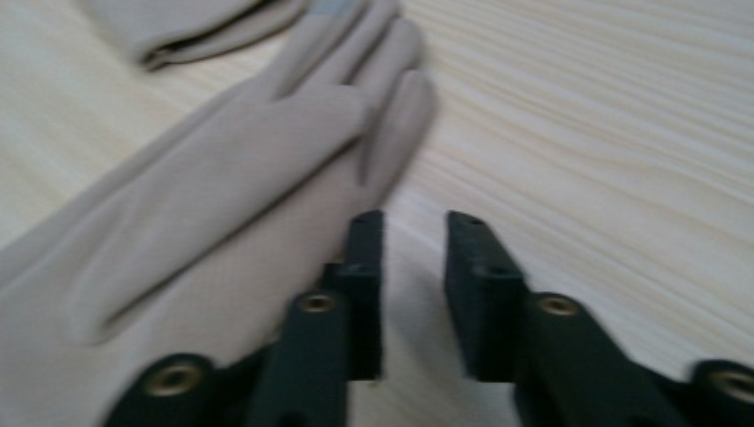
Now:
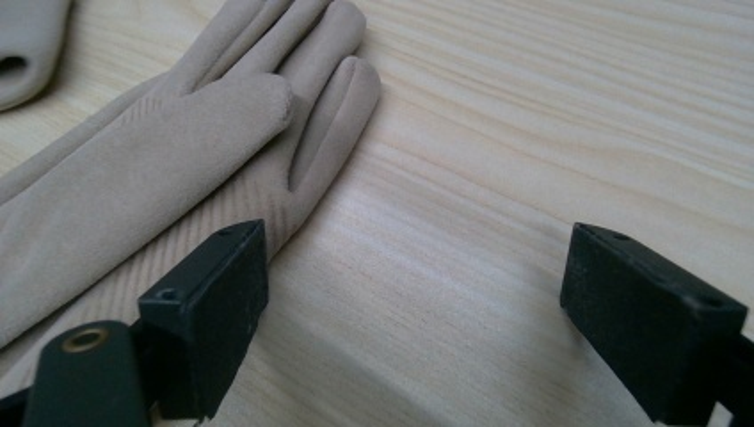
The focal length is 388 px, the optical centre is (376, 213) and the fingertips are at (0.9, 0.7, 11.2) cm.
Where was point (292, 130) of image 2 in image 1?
[365, 135]
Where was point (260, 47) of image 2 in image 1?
[336, 60]
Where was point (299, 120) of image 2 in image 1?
[371, 126]
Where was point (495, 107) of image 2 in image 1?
[534, 122]
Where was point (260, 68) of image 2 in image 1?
[336, 79]
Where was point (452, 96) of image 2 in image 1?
[497, 111]
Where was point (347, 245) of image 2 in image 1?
[400, 236]
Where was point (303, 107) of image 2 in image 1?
[374, 116]
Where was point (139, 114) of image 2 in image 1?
[236, 116]
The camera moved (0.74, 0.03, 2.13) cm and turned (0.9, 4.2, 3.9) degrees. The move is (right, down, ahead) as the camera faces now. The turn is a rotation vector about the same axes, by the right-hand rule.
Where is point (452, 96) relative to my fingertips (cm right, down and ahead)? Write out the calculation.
In image 1: (497, 111)
Lens distortion: small
Corrected for the turn = (497, 111) rotated by (-0.9, -4.2, -3.9) degrees = (459, 113)
Disparity in y = 113 − 96 = 17 px
Pixels from centre = 113 − 213 = -100 px
Depth = (focal length × move down − pixels from centre × move ahead) / disparity = (388 × 0.03 − (-100) × 2.13) / 17 = (11.64 − (-213)) / 17 = 224.64 / 17 = 13.2 cm
Right of the camera = (x − centre x) × depth / focal length = (452 − 376) × 13.2 / 388 = 2.6 cm
Down from the camera = (y − centre y) × depth / focal length = (96 − 213) × 13.2 / 388 = -4.0 cm
Offset = (right, down, depth) − fingertips = (2.6, -4.0, 13.2) − (0.9, 0.7, 11.2) = (1.7, -4.7, 2.0) cm
Between the fingers? no
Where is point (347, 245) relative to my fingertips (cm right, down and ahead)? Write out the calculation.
In image 1: (400, 236)
Lens distortion: small
Corrected for the turn = (400, 236) rotated by (-0.9, -4.2, -3.9) degrees = (373, 241)
Disparity in x = 373 − 347 = 26 px
Pixels from centre = 373 − 376 = -3 px
Depth = (focal length × move right − pixels from centre × move ahead) / disparity = (388 × 0.74 − (-3) × 2.13) / 26 = (287.12 − (-6.39)) / 26 = 293.51 / 26 = 11.3 cm
Right of the camera = (x − centre x) × depth / focal length = (347 − 376) × 11.3 / 388 = -0.8 cm
Down from the camera = (y − centre y) × depth / focal length = (245 − 213) × 11.3 / 388 = 0.9 cm
Offset = (right, down, depth) − fingertips = (-0.8, 0.9, 11.3) − (0.9, 0.7, 11.2) = (-1.7, 0.2, 0.1) cm
Between the fingers? yes
